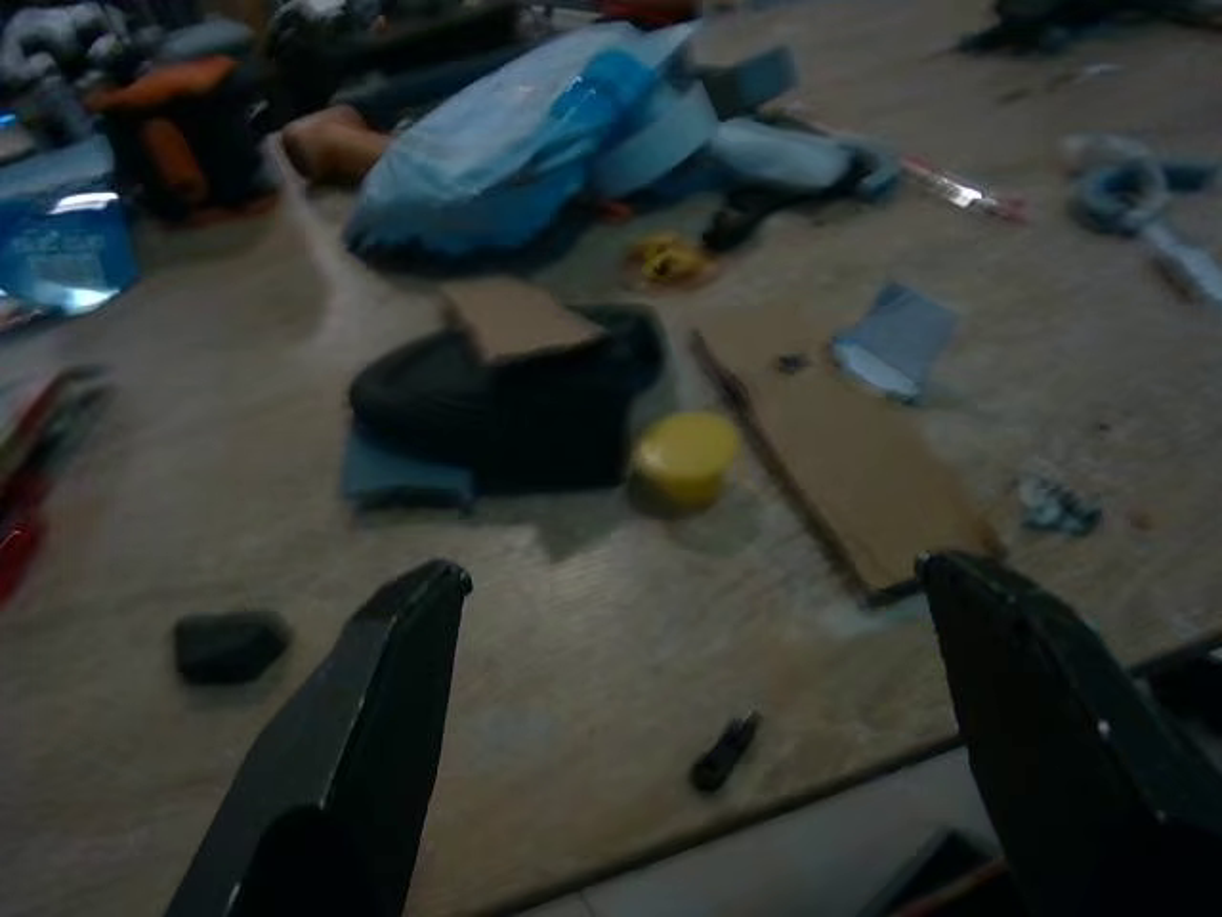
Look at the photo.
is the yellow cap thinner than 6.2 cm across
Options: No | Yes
Yes

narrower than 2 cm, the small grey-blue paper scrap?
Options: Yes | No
No

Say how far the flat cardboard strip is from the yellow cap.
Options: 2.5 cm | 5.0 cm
5.0 cm

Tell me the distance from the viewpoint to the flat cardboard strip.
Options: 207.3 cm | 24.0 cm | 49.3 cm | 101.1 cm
24.0 cm

